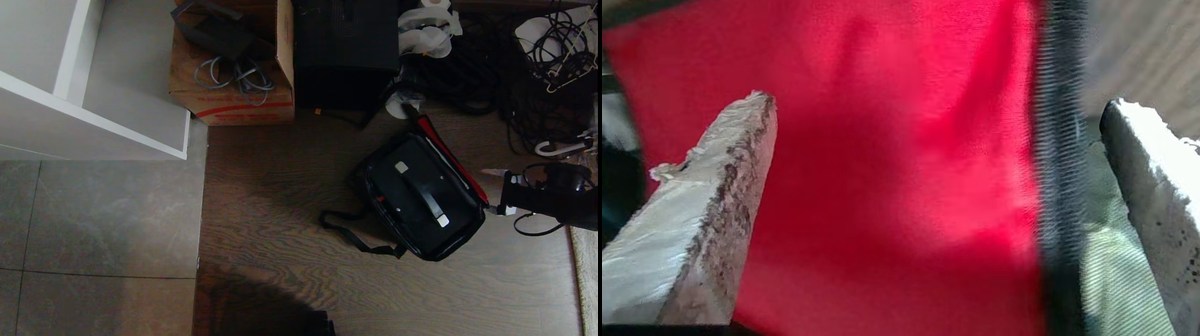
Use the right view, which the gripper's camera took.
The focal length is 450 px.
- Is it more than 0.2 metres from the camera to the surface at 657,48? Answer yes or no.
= yes
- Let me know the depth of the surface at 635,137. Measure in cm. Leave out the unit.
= 33.2
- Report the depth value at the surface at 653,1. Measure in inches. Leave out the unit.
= 8.5
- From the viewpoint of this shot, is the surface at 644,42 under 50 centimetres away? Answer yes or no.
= yes
